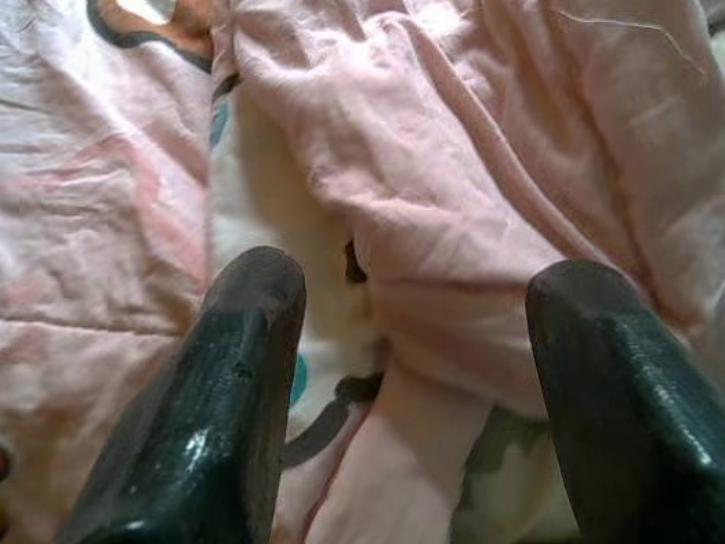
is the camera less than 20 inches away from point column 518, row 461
Yes
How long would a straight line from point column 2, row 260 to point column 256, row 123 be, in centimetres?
14.2
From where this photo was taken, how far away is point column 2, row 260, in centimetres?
26.7
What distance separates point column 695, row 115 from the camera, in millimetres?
168
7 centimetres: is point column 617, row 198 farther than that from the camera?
Yes
